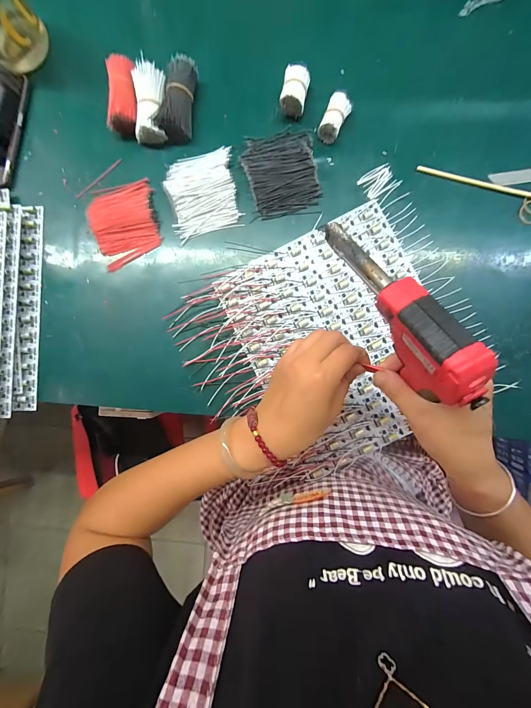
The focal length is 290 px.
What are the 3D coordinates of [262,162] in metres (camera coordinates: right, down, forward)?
(-0.004, -0.255, 0.390)

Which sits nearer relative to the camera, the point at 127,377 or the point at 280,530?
the point at 280,530

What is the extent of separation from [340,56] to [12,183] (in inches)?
19.37

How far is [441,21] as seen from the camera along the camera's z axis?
38.7cm

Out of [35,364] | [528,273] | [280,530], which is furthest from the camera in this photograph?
[35,364]

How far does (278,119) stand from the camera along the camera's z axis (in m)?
0.404

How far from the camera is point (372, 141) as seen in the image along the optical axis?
1.283ft

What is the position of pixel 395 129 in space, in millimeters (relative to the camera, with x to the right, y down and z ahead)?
(172, -297, 389)

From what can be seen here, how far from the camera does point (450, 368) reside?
0.178 metres

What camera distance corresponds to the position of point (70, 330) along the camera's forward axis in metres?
0.412

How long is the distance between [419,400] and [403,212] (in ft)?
0.888

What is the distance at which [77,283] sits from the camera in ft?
1.362

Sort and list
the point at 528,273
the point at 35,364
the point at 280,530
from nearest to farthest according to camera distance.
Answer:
the point at 280,530, the point at 528,273, the point at 35,364

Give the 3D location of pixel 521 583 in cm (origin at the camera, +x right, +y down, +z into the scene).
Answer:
(17.9, 16.1, 20.6)

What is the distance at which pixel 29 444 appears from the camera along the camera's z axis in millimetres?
1031

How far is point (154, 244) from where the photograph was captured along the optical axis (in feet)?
1.339

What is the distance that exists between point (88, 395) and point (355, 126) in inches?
20.34

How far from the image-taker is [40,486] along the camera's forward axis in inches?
44.45

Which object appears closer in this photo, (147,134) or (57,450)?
(147,134)

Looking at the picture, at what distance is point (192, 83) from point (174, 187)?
0.144m

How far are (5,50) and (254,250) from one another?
0.458 meters

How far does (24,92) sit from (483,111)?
0.627m

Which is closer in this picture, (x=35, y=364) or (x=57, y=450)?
(x=35, y=364)
